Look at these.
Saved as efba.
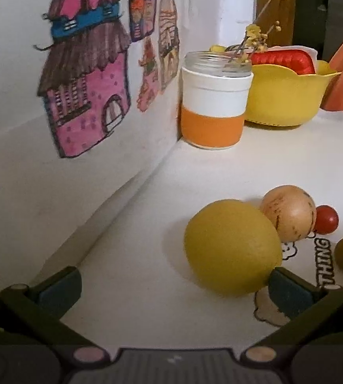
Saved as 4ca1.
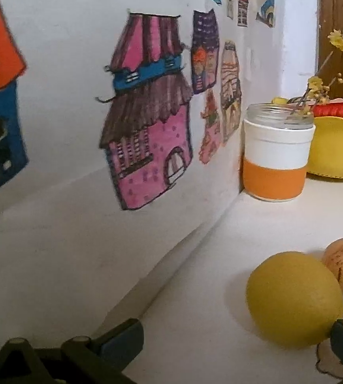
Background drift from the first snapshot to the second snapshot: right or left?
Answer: Right
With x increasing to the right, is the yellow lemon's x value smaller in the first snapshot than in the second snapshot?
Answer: Yes
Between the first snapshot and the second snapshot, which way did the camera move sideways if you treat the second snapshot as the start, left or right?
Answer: Right
